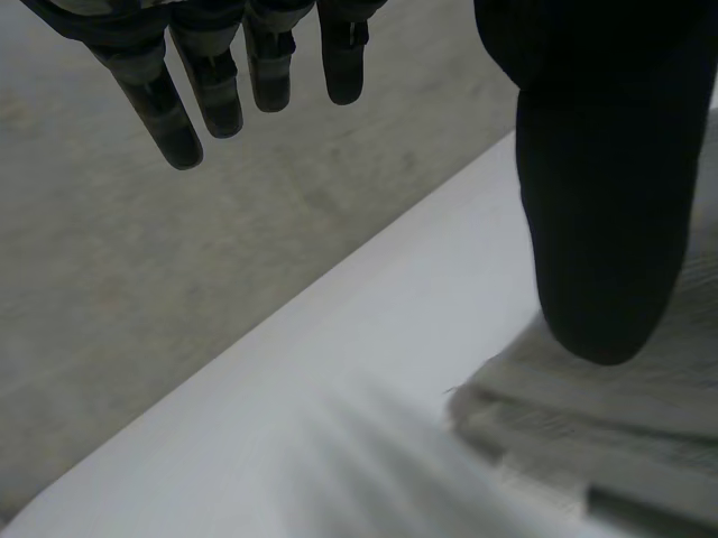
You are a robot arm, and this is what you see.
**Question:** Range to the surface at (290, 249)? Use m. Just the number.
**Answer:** 0.700

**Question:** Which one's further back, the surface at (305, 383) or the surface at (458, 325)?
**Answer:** surface at (305, 383)

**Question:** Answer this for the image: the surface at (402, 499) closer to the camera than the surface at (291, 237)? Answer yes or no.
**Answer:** yes

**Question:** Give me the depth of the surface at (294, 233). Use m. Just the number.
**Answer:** 0.701

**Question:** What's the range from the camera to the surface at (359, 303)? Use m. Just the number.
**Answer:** 0.524

